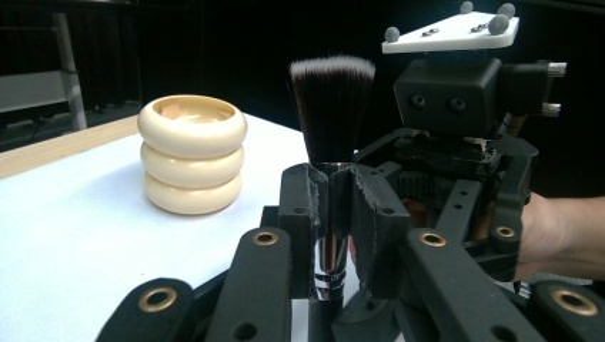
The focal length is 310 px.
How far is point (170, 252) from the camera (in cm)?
26.6
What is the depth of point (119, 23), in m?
1.695
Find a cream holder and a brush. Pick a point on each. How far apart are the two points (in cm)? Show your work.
Cream holder: at (207, 188), depth ≈ 30.1 cm
Brush: at (330, 81), depth ≈ 8.2 cm
Offset across the image ≈ 10.7 cm
Depth offset = 30.1 - 8.2 = 21.9 cm
Total distance = √(offset across the image² + depth offset²) = √(10.7² + 21.9²) = 24.4 cm
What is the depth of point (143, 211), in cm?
30.5
